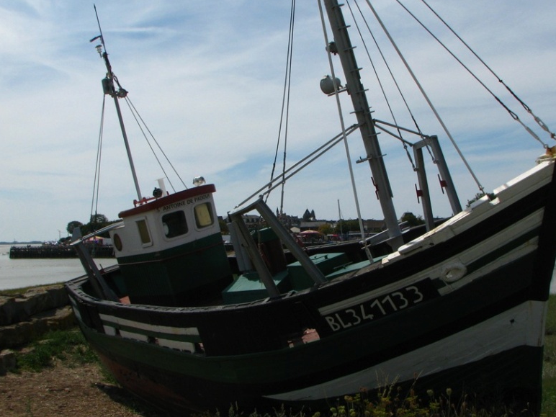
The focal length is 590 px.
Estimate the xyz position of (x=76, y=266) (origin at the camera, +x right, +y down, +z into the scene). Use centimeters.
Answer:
(-2046, 594, 6118)

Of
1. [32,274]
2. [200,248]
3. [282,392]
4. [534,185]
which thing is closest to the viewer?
[534,185]

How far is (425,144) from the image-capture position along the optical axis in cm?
857

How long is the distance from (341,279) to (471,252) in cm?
151

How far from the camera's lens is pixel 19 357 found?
13.4 m

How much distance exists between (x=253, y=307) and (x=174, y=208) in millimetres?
4159

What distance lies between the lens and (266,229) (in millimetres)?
10594

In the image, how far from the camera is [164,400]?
10116mm

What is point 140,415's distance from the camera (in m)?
10.6

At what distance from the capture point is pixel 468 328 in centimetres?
672

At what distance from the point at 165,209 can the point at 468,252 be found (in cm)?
610

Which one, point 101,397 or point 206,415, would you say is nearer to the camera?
point 206,415

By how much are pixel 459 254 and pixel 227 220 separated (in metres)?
3.37

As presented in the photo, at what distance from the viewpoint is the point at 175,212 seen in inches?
437

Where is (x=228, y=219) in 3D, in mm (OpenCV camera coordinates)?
(-681, 150, 8248)

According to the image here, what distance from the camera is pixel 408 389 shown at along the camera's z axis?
6.94 metres

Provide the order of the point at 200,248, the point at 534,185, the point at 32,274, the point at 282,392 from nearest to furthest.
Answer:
1. the point at 534,185
2. the point at 282,392
3. the point at 200,248
4. the point at 32,274

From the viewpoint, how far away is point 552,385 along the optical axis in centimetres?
1110

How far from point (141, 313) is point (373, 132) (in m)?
4.65

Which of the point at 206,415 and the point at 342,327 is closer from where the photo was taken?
the point at 342,327

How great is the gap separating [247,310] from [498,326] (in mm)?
3016

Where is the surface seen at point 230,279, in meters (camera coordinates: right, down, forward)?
(-0.94, 1.41, 11.92)

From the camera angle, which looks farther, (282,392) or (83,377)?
(83,377)
